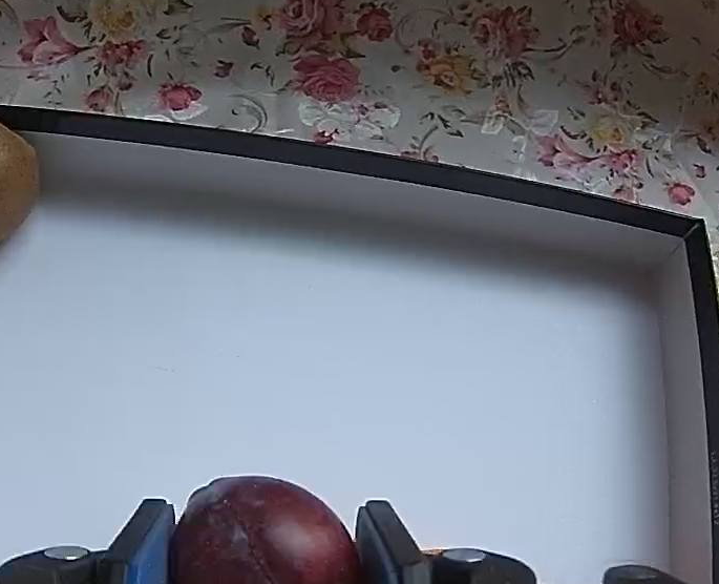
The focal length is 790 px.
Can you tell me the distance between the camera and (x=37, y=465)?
0.794ft

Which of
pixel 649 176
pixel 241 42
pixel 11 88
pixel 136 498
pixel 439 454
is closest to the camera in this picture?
pixel 136 498

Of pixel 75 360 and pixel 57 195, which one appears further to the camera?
pixel 57 195

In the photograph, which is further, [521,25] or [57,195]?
[521,25]

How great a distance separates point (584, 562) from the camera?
10.22 inches

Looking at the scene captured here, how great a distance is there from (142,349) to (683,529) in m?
0.207

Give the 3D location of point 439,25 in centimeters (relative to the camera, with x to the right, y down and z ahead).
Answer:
(3.8, -12.2, 34.5)

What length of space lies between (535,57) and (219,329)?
20.2 centimetres

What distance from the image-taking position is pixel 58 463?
9.60 inches

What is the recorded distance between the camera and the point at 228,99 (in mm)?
335

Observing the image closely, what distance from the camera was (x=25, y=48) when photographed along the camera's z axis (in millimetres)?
303

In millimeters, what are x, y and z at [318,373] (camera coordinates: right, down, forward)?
(-14, 29, 276)

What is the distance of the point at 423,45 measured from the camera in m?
0.348

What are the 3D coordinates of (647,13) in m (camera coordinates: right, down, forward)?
(0.145, -0.138, 0.354)

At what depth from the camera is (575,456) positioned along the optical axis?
27.8 cm

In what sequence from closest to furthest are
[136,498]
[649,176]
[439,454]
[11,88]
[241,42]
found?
[136,498]
[439,454]
[11,88]
[241,42]
[649,176]

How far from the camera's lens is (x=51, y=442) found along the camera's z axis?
0.247m

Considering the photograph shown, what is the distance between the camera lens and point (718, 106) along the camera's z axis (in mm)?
374

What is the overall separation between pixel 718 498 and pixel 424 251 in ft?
0.475

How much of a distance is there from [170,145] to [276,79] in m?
0.084

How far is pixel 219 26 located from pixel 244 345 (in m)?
0.142

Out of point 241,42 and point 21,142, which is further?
point 241,42

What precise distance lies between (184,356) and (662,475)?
18.5cm
